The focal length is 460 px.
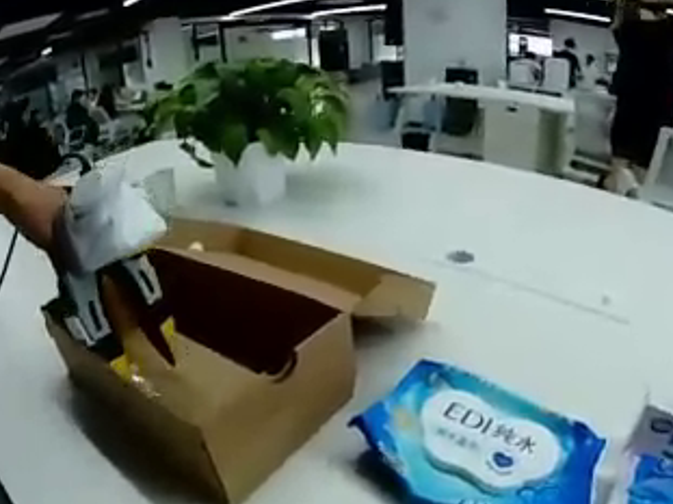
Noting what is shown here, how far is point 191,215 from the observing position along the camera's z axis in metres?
0.880

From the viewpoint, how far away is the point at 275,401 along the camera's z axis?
11.68 inches

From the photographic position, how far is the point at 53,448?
338mm

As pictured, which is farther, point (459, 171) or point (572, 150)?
point (572, 150)

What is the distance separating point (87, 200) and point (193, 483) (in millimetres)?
227

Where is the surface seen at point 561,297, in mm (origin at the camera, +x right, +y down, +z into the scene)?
(284, 46, 530)

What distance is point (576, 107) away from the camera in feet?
9.063

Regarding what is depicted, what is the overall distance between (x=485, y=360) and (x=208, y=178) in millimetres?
914

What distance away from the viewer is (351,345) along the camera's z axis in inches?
14.21

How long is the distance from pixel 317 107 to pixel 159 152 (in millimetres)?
1021

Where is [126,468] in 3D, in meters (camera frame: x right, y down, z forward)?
(-0.176, 0.171, 0.319)

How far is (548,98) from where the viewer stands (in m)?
3.384

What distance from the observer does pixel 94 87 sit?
18.162ft

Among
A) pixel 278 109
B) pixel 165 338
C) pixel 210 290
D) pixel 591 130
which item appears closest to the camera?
pixel 165 338

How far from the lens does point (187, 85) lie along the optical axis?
2.568ft

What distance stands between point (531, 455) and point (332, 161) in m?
1.003

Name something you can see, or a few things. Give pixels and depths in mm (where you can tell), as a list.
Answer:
- potted plant (249, 115): 781 mm
- box (245, 373)

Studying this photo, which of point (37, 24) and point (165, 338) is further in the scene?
point (37, 24)
